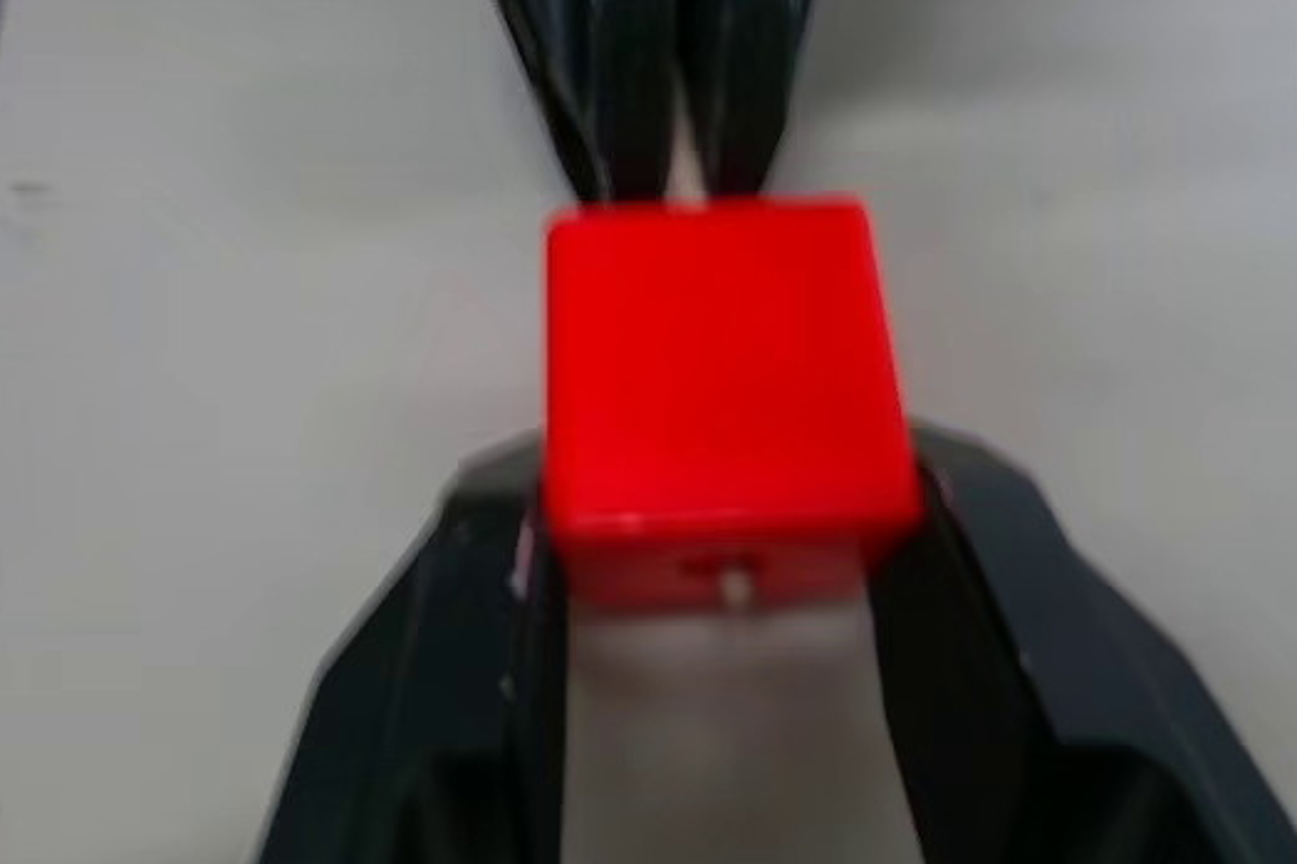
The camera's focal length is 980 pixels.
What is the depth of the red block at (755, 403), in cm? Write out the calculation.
Actual span: about 2.7 cm
Endpoints: (549, 413), (900, 396)
Span in the image = sqrt((900 - 549)^2 + (413 - 396)^2) = 351 px
Depth = focal length * actual span / span in the image = 980 * 2.7 / 351 = 7.5 cm
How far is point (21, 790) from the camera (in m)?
0.094
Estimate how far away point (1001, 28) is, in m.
0.123
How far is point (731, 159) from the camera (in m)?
0.095
